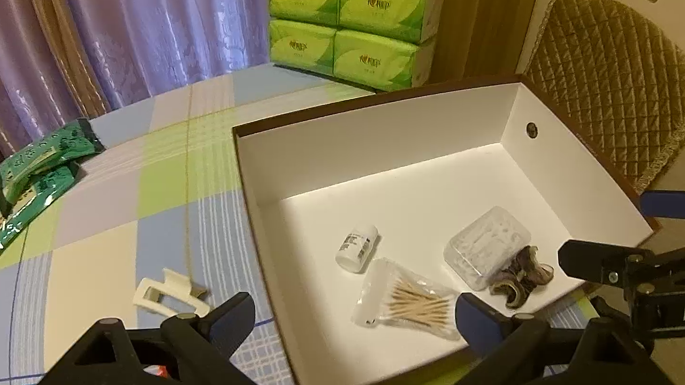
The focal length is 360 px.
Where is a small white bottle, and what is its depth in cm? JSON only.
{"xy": [355, 248], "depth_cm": 33.6}
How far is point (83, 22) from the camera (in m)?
0.877
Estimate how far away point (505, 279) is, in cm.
30.7
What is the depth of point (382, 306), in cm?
30.9
